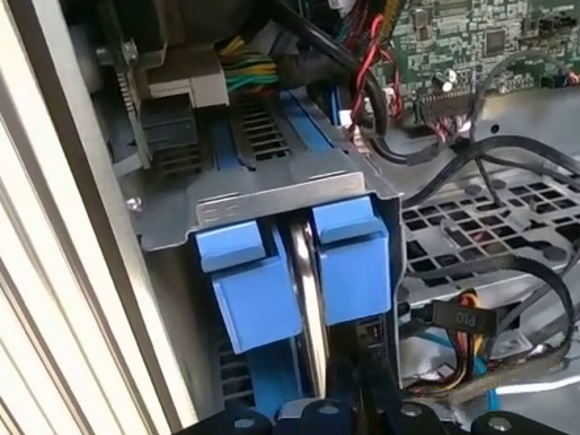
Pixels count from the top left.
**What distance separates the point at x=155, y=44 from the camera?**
142 mm

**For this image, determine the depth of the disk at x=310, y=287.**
155 mm

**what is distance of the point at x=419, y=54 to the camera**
266 mm

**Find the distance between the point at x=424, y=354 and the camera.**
245 mm

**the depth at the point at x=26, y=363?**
338 mm

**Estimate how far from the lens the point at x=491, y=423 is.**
103 mm

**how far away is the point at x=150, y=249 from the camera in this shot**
135 mm

